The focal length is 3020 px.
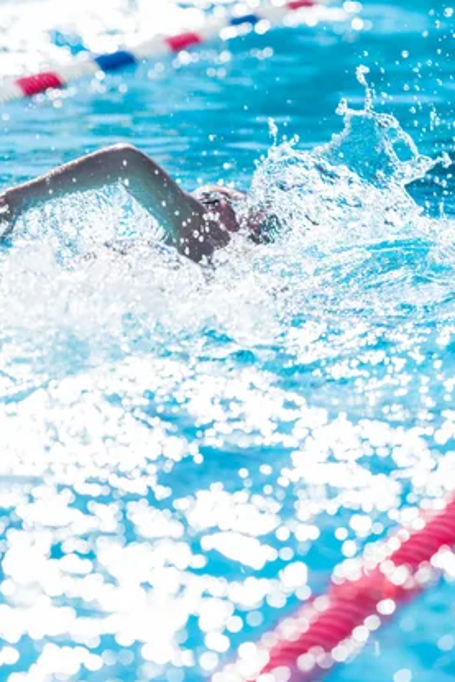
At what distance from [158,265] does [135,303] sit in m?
0.18

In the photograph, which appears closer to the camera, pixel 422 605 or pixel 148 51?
pixel 422 605

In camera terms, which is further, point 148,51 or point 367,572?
point 148,51

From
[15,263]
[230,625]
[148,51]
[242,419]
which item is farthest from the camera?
[148,51]

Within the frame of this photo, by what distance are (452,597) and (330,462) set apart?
33.1 inches

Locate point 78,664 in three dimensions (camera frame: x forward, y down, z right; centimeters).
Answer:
(444, 47, -22)

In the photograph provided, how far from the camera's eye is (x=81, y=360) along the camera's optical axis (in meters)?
6.35

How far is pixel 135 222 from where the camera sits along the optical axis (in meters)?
7.48

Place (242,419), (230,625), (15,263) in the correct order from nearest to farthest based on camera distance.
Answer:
1. (230,625)
2. (242,419)
3. (15,263)

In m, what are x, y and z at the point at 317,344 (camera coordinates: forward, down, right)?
(6.52, 0.01, 0.19)

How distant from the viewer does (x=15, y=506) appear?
526cm

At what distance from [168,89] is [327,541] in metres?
6.13

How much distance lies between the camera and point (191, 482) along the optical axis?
5.43 m

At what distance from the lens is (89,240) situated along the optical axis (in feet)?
24.7

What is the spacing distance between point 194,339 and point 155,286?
263 millimetres

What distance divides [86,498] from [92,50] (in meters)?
7.10

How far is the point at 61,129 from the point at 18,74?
149 centimetres

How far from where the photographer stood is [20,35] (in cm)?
1278

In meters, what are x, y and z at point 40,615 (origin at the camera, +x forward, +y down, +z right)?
(4.66, 0.42, -0.29)

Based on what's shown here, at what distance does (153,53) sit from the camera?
38.8 feet

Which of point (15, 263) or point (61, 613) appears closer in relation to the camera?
point (61, 613)

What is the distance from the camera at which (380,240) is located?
25.5ft

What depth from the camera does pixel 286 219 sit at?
735 centimetres
